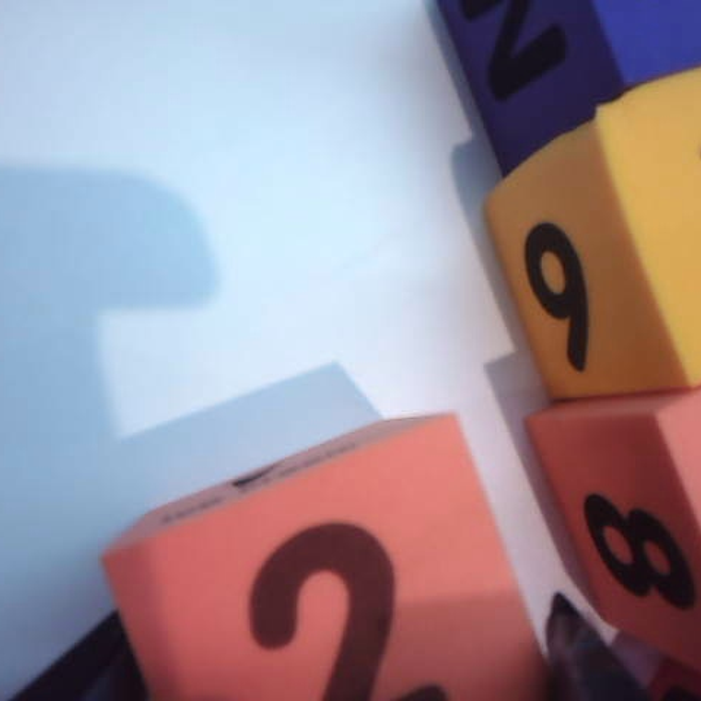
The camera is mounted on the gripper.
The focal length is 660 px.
If the orange foam cube @ (341, 573) were exchanged with the purple block @ (542, 62), would the orange foam cube @ (341, 573) have to travel leftward in the camera's view?
no

A hand sweeping in sideways from the left side of the frame would come level with which one first, the orange foam cube @ (341, 573) or the purple block @ (542, 62)?
the orange foam cube

Sliding a ruler held flat across the picture from its top edge downward, which of the orange foam cube @ (341, 573) or the purple block @ (542, 62) does the ruler reach first?
the purple block

